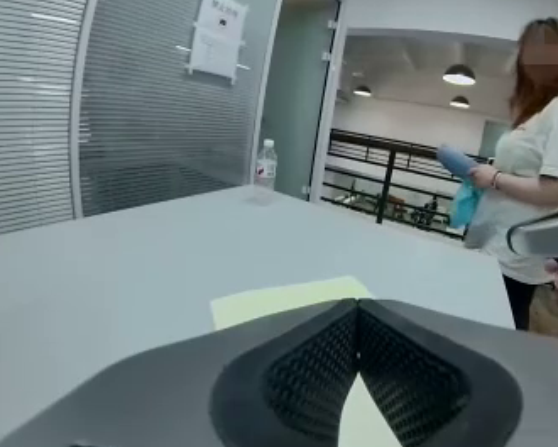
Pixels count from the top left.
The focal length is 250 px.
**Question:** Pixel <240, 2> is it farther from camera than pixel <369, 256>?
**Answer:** yes

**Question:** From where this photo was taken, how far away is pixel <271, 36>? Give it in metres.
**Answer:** 1.5

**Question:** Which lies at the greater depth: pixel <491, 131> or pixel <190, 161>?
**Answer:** pixel <491, 131>

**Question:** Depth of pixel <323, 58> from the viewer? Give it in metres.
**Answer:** 2.2

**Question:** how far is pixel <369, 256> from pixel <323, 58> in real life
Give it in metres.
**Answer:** 2.3

